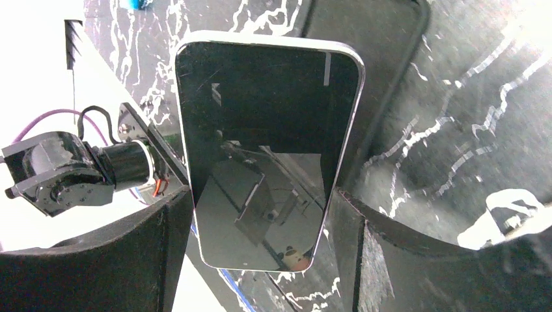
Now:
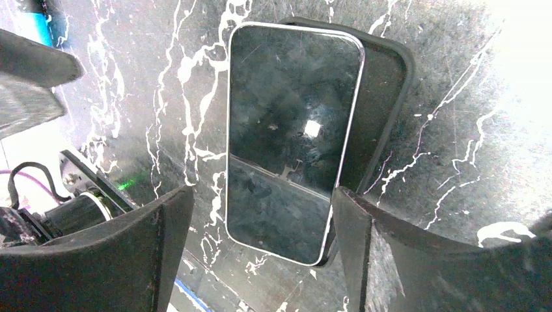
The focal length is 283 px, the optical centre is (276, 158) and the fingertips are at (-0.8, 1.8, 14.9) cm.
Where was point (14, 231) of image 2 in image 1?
[79, 154]
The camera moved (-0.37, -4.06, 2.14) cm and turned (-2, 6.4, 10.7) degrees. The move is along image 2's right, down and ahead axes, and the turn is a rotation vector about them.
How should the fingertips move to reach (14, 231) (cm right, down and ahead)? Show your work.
Match in image 1: (79, 154)
Lens distortion: small
Corrected for the turn = (79, 154) rotated by (2, -6.4, -10.7) degrees = (30, 186)
Parallax in y = 186 - 231 = -45 px
Pixels from centre = 186 - 158 = 28 px
Depth = (focal length * move down - pixels from centre * move ahead) / parallax = (283 * (-4.06) - 28 * 2.14) / (-45) = (-1148.98 - 59.92) / (-45) = -1208.9 / (-45) = 26.9 cm
Right of the camera ~ -25.2 cm
Down from the camera ~ 7.0 cm
From the fingertips = (right, down, depth) - fingertips = (-25.2, 7.0, 26.9) - (-0.8, 1.8, 14.9) = (-24.4, 5.2, 12.0) cm
If I closed now, would that point be between the fingertips? no
